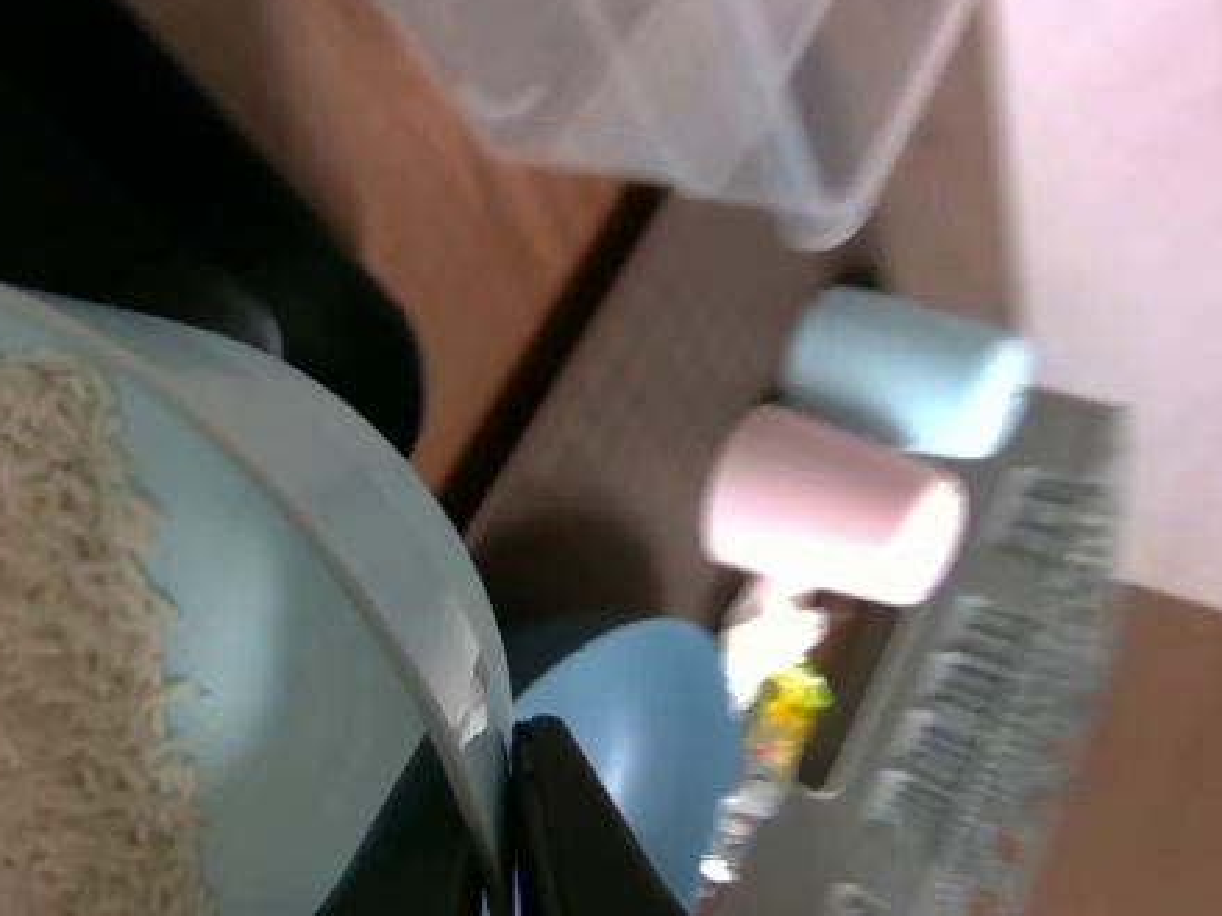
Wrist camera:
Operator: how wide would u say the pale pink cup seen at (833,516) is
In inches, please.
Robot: 2.6 in.
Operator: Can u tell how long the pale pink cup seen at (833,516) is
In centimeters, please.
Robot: 10.3 cm.
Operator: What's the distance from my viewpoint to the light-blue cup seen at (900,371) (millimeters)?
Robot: 385 mm.
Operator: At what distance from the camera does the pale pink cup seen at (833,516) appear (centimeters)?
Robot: 35.9 cm.
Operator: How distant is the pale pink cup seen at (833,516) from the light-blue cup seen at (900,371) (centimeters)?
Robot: 7.5 cm.
